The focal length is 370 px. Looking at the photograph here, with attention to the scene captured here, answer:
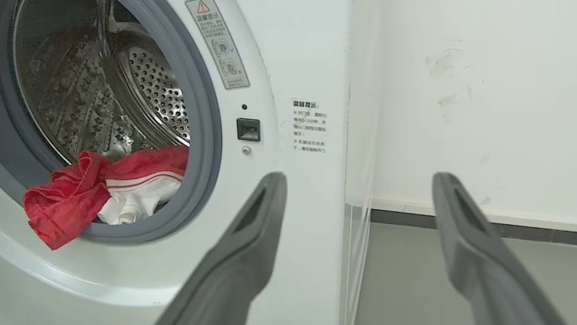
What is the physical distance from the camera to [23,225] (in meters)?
0.54

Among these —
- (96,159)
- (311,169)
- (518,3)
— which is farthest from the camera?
(518,3)

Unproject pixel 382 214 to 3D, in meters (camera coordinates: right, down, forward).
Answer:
(0.270, 0.151, 1.048)

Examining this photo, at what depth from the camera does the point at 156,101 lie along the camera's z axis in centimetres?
88.1

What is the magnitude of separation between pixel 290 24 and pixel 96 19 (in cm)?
62.9

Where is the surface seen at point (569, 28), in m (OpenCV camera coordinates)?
(0.609, -0.296, 0.712)

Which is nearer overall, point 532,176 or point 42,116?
point 42,116

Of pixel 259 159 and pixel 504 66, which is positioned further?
pixel 504 66

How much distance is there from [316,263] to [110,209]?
28.7 cm

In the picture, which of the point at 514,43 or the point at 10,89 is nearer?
the point at 10,89

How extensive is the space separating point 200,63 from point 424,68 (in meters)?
0.65

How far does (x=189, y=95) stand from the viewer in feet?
1.24

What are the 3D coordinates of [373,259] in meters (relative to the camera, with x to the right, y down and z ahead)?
(0.215, 0.248, 0.926)

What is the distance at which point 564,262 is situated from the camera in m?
0.84

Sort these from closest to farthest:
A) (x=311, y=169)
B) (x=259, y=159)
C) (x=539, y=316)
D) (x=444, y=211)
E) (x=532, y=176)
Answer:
(x=539, y=316) → (x=444, y=211) → (x=311, y=169) → (x=259, y=159) → (x=532, y=176)

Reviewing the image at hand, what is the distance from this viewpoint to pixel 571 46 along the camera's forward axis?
0.72 m

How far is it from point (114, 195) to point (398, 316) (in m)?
0.58

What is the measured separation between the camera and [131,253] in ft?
1.67

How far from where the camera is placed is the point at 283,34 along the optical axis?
30.8 cm

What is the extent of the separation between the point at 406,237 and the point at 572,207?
0.45 m

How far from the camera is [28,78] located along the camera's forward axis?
58.0cm

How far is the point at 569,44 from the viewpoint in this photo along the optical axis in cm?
72.4

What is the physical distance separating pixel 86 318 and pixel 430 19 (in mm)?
848
